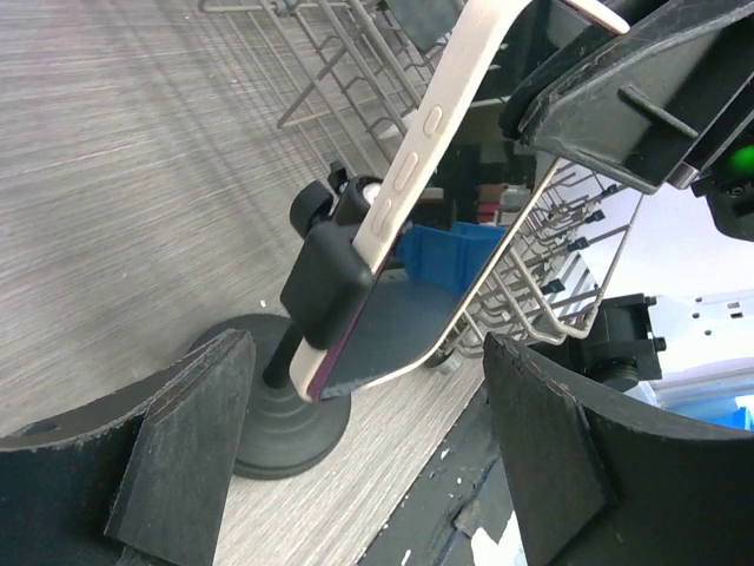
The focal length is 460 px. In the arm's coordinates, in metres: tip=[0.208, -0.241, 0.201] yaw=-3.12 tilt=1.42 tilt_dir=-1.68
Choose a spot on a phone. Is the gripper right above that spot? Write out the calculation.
Phone: pixel (415, 305)
Spot straight below the gripper: (345, 352)
Error right in the picture: about 0.026 m
Error up in the picture: about 0.022 m
Picture right, in the arm's axes = (cos(yaw), sin(yaw)) = (cos(-3.12), sin(-3.12)) = (-1.000, -0.022)
Picture up, in the arm's axes = (-sin(yaw), cos(yaw)) = (0.022, -1.000)
Move = error right * picture right + error up * picture up = 0.026 * (-1.000, -0.022) + 0.022 * (0.022, -1.000) = (-0.026, -0.023) m
New position = tip + move = (0.208, -0.241) + (-0.026, -0.023) = (0.182, -0.264) m
Length of the move = sqrt((-0.026)^2 + (-0.023)^2) = 0.035 m
Lined up (within 0.02 m)? 0.035 >= 0.02, so no
